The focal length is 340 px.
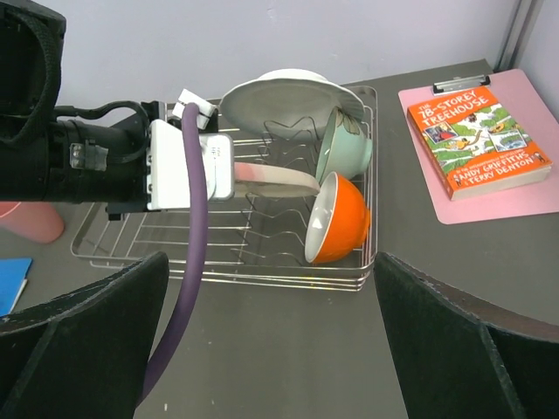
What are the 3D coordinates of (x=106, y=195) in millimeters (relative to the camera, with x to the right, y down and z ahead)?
(-124, -12, 245)

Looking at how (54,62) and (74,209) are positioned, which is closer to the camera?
(54,62)

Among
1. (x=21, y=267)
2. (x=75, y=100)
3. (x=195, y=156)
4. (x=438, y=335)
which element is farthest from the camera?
(x=75, y=100)

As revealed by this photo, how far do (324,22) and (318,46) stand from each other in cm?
4.6

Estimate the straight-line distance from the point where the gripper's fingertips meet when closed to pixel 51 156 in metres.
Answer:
0.160

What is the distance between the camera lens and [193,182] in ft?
0.504

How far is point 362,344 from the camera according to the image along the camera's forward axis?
414 mm

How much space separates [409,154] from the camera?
1.860 feet

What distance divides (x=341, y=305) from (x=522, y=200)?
297 millimetres

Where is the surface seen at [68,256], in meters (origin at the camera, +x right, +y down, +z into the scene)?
(-0.373, 0.077, 0.599)

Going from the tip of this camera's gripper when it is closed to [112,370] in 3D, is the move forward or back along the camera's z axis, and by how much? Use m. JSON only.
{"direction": "back", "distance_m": 0.051}

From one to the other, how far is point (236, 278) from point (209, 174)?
324mm

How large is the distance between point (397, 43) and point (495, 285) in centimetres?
47.2

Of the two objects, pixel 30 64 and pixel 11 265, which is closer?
pixel 30 64

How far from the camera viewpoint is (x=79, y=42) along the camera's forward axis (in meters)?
0.643

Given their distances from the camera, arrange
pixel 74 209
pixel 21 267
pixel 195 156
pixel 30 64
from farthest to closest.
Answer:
pixel 74 209, pixel 21 267, pixel 30 64, pixel 195 156

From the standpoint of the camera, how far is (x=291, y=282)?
480 millimetres

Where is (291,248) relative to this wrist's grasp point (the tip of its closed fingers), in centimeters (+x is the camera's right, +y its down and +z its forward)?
(2.1, 3.3, 36.3)

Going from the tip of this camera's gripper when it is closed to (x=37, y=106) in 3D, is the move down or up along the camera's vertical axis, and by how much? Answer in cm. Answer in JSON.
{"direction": "up", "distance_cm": 7.9}

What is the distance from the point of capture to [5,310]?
1.815 ft

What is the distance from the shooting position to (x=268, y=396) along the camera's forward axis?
0.403m

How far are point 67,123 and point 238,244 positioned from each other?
0.340m

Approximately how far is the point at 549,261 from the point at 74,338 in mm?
516

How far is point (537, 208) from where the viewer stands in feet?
1.519

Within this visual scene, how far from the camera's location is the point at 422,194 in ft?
1.698

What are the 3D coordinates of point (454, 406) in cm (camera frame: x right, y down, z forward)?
(4.3, 4.8, 8.3)
